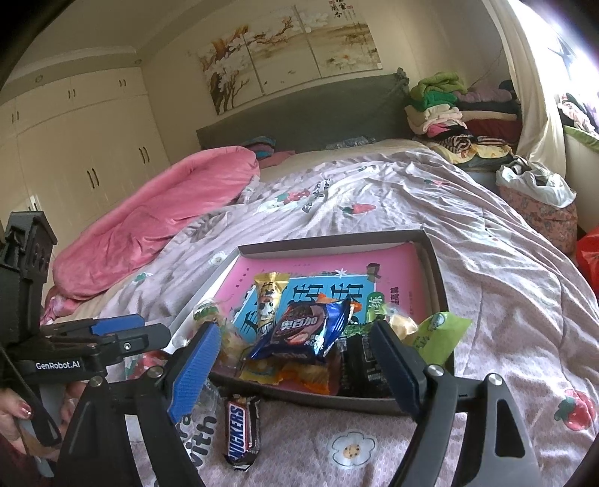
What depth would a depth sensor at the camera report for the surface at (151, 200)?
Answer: 716 millimeters
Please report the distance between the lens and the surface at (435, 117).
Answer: 1099 millimeters
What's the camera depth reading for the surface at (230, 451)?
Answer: 134 millimeters
